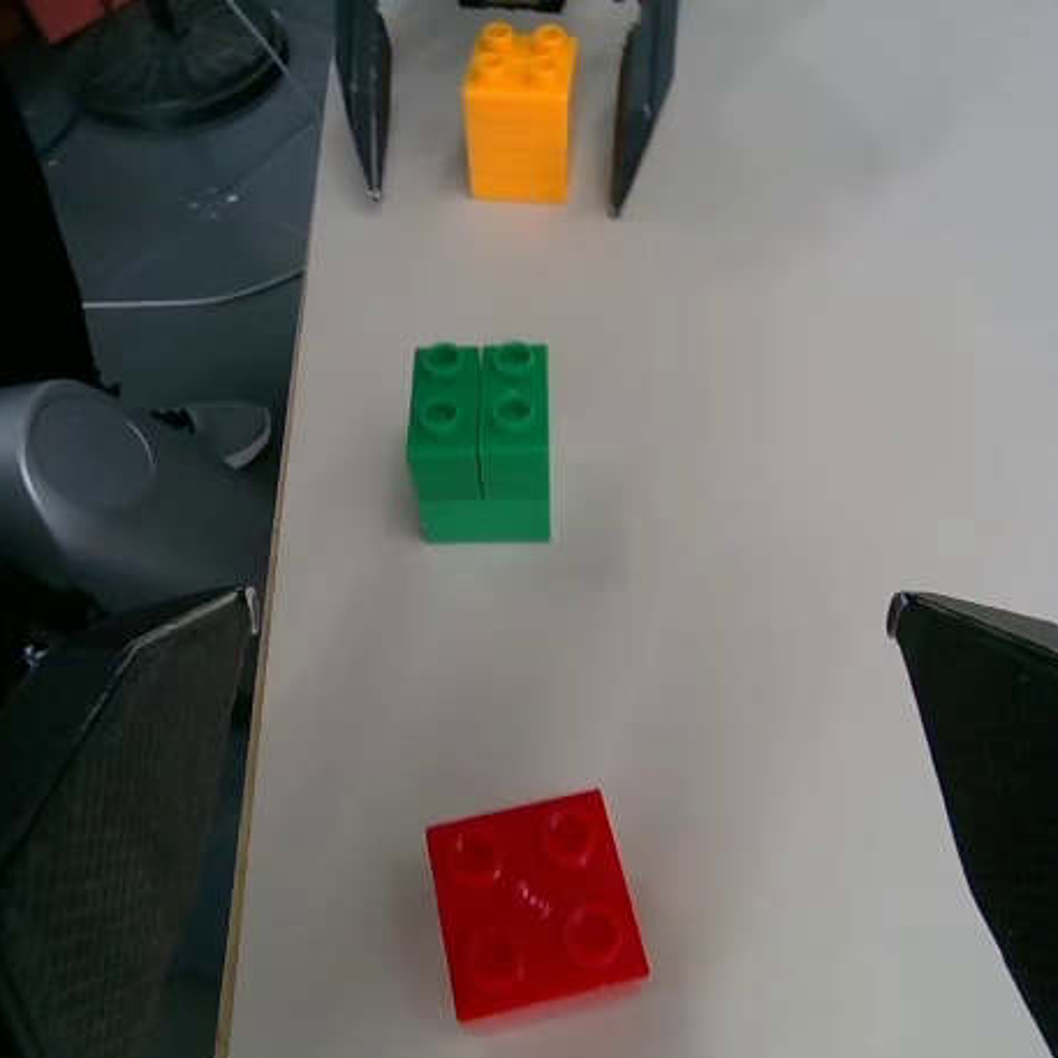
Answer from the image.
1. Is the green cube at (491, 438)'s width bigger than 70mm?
no
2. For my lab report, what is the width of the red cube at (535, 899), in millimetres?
30mm
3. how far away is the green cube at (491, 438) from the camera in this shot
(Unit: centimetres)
19cm
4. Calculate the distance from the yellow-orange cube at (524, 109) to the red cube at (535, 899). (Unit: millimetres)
214mm
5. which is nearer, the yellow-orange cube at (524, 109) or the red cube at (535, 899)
the red cube
